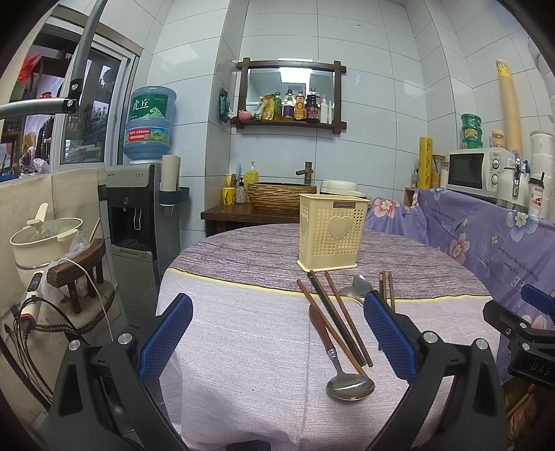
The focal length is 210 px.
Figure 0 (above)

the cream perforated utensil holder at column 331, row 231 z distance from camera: 41.8 centimeters
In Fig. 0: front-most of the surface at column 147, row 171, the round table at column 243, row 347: The round table at column 243, row 347
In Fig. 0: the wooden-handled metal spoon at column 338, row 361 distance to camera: 20.3 centimeters
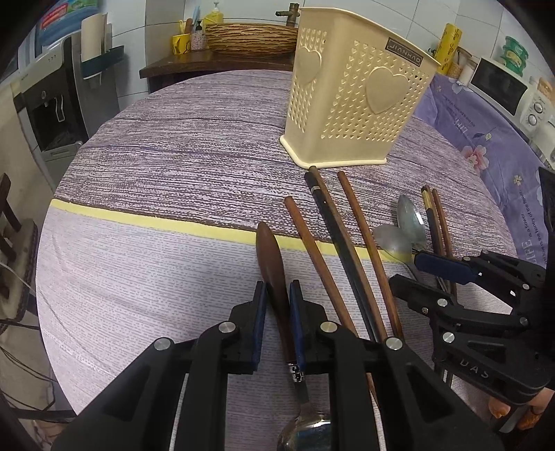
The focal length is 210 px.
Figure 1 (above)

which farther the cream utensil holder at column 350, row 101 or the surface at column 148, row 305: The cream utensil holder at column 350, row 101
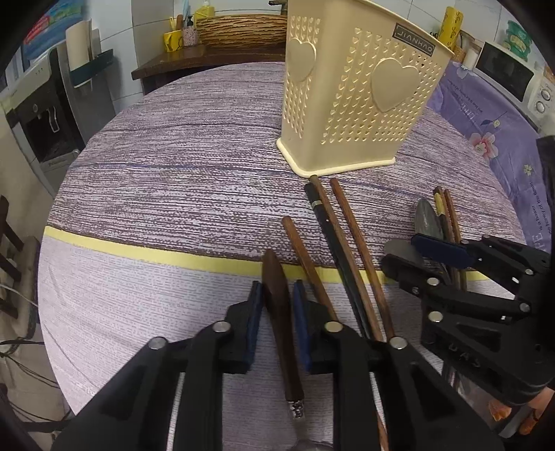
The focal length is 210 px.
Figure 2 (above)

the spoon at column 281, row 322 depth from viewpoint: 11.3 centimeters
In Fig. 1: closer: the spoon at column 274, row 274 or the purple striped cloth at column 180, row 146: The spoon
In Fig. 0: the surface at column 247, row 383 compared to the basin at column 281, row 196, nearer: The surface at column 247, row 383
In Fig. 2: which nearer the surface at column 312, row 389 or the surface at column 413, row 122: The surface at column 312, row 389
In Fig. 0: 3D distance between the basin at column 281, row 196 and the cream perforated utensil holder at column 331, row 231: 62.8 centimeters
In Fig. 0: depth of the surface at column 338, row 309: 30.6 centimeters
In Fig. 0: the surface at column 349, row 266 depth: 45.8 centimeters
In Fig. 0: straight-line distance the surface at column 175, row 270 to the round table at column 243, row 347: 24.7 centimeters
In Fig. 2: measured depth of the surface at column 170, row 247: 13.7 centimeters
